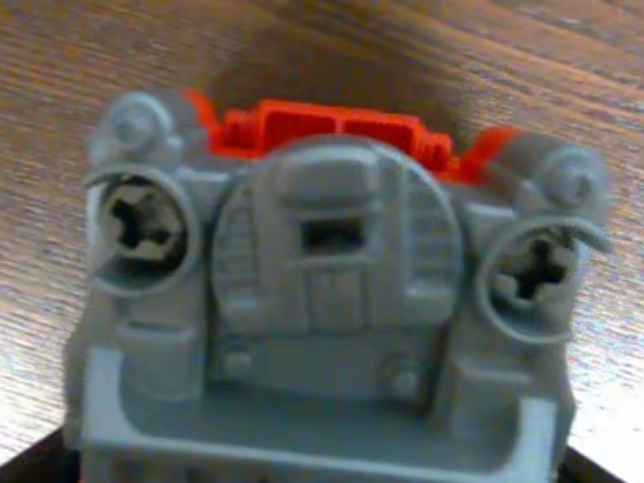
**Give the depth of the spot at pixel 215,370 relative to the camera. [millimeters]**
67 mm

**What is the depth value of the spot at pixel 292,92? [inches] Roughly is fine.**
4 in

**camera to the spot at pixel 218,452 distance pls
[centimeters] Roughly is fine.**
6 cm

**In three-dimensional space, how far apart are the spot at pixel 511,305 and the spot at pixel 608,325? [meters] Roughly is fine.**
0.07 m

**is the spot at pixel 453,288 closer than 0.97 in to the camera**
no

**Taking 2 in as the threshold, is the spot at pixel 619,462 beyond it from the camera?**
yes

